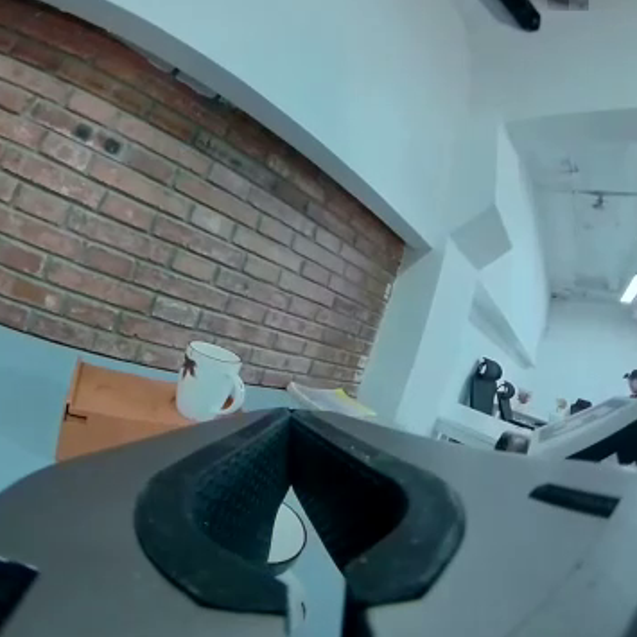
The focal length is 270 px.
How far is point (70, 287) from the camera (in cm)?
48.2
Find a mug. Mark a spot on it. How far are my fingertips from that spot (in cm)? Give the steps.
Where the fingertips would meet: pixel (299, 406), depth ≈ 11.0 cm
Mug: pixel (209, 379), depth ≈ 31.5 cm
Ahead = object depth − fingertip depth = 31.5 − 11.0 = 20.5 cm
Right of the fingertips ≈ -9.6 cm
Down from the fingertips ≈ 6.7 cm
Straight-line distance = √(ahead² + right² + down²) = √(20.5² + (-9.6)² + 6.7²) = 23.6 cm
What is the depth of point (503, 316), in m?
1.646
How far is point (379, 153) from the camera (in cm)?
73.6
